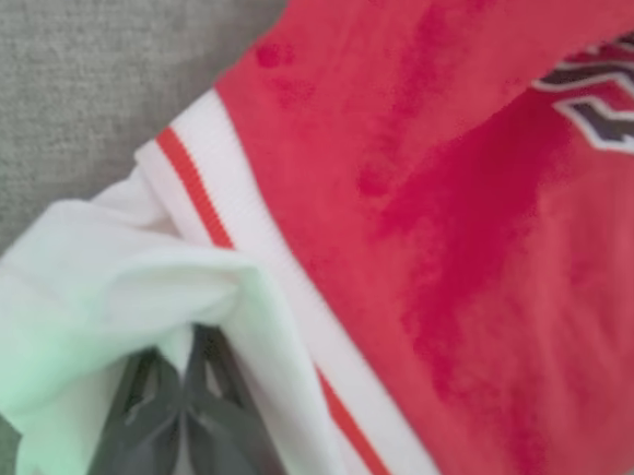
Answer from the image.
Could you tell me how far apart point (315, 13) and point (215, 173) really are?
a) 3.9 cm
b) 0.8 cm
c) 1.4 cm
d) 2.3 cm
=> a) 3.9 cm
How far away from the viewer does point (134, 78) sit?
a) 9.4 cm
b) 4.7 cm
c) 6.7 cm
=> a) 9.4 cm
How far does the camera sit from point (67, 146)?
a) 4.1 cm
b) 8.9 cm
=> b) 8.9 cm
